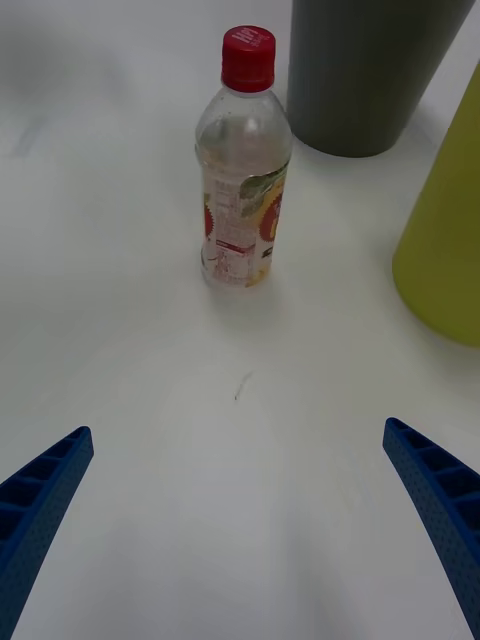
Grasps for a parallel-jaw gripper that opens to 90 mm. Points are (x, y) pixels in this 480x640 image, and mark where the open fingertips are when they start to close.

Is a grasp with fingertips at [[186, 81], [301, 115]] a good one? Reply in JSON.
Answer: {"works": true}

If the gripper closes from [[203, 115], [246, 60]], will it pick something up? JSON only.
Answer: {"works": true}

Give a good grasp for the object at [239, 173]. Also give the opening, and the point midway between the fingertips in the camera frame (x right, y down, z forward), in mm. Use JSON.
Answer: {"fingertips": [[191, 99], [302, 96]], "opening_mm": 69, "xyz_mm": [7, -137, 238]}

